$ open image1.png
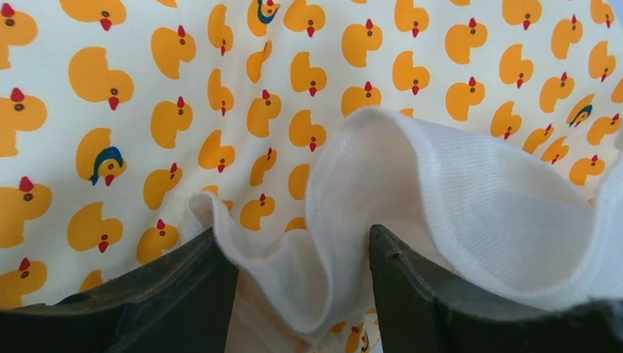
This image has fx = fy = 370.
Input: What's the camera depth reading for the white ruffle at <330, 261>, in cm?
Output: 13.0 centimeters
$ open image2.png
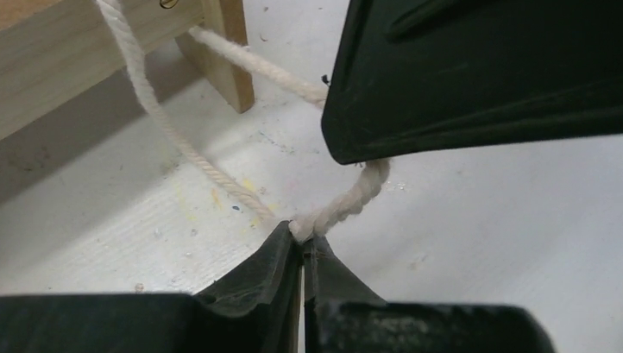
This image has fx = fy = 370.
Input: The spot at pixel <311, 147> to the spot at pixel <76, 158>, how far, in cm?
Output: 15.1 centimeters
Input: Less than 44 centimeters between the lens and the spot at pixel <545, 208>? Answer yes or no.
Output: Yes
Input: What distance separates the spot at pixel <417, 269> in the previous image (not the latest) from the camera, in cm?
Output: 9.3 centimeters
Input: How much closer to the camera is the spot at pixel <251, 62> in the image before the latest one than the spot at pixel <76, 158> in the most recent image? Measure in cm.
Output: 10.6 centimeters
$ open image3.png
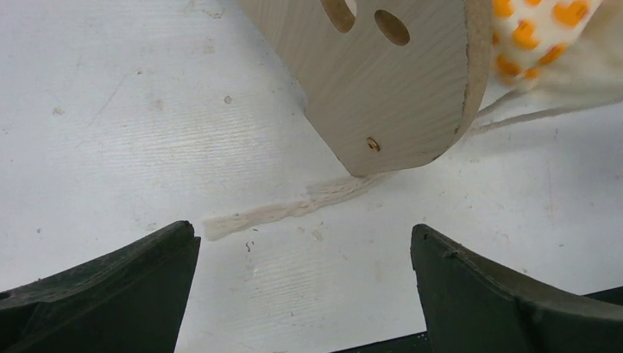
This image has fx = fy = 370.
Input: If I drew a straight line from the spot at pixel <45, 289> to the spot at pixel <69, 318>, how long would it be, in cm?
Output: 1.2 centimeters
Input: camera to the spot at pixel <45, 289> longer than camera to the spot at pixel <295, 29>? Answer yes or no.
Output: No
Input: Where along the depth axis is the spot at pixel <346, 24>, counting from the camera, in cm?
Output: 18.3 centimeters
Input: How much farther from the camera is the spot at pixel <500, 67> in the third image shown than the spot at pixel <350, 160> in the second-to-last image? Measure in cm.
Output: 12.6 centimeters
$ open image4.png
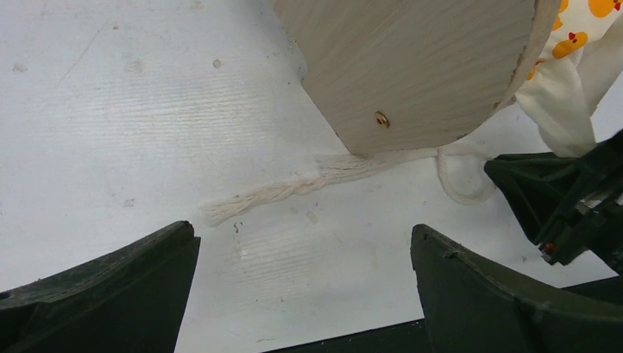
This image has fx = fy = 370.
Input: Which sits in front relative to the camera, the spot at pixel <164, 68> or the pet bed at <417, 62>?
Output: The pet bed at <417, 62>
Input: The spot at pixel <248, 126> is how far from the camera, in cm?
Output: 30.3 centimeters
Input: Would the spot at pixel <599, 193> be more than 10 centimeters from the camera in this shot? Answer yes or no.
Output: Yes
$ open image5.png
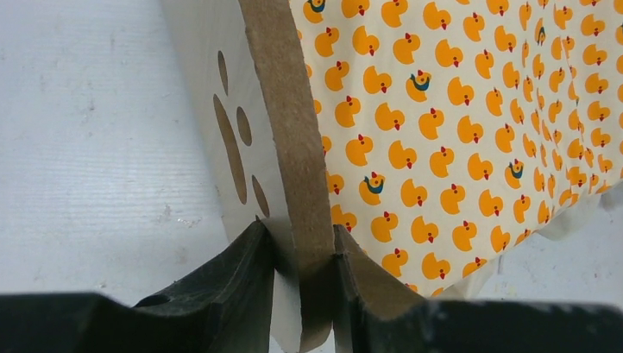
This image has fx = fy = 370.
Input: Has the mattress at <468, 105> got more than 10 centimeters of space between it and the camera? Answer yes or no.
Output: Yes
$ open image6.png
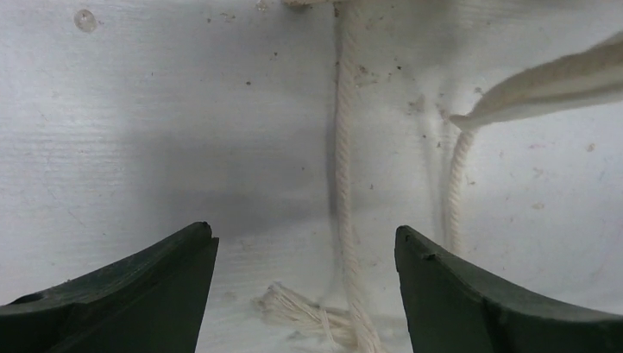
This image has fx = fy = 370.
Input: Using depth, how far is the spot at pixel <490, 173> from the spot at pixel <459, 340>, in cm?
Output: 14.4 centimeters
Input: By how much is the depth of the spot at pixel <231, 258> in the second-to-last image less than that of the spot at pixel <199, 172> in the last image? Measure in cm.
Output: 5.7 centimeters
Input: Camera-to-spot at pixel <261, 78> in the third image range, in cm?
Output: 33.7 centimeters
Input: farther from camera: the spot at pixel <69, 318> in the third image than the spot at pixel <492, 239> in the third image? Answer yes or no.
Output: No
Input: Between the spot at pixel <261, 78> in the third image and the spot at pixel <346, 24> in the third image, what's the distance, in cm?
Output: 16.7 centimeters
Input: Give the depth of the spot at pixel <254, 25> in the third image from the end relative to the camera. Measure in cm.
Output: 30.2 centimeters
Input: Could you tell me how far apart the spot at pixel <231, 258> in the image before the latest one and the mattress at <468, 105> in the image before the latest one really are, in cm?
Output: 19.0 centimeters
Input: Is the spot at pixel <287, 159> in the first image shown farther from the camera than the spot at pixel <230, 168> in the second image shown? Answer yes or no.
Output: No
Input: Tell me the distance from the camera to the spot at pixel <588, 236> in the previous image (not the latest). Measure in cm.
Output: 46.0 centimeters
